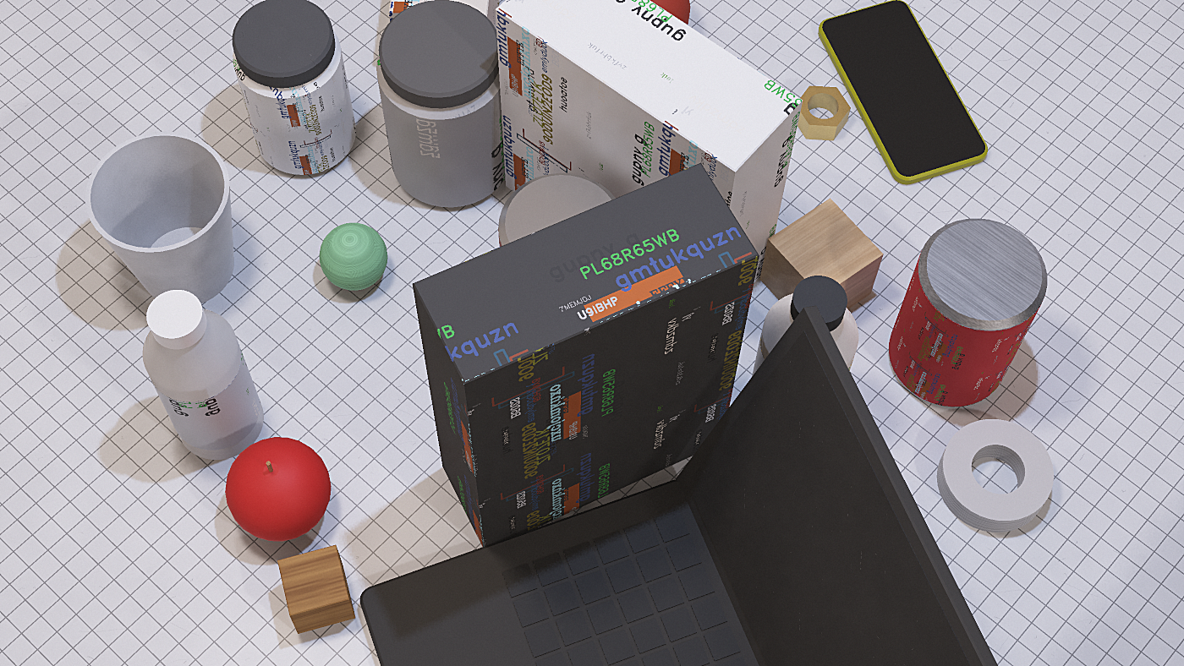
### Would you say the bottle seen at (201,377) sits under 1900 mm away from the camera? (yes/no)
yes

### So how far away from us is the spot at (411,133) in this picture, in mm?
1039 mm

### Distance from the ball seen at (353,256) to the bottle seen at (201,377), in mm?
148 mm

### Who's farther from the camera here, the box seen at (639,105) or the spot at (924,200)?
the spot at (924,200)

### how far between the spot at (769,81) and the box seen at (639,105)
Measure in mm.
74 mm

### How far does the ball seen at (353,256) lie from the point of view of this shot, in mm?
1048 mm

